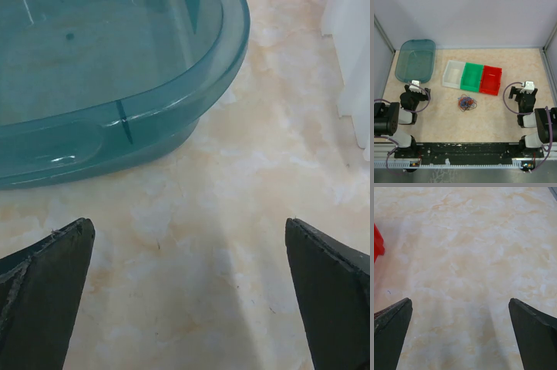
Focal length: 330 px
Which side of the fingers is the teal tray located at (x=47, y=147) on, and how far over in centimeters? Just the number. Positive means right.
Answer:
-6.3
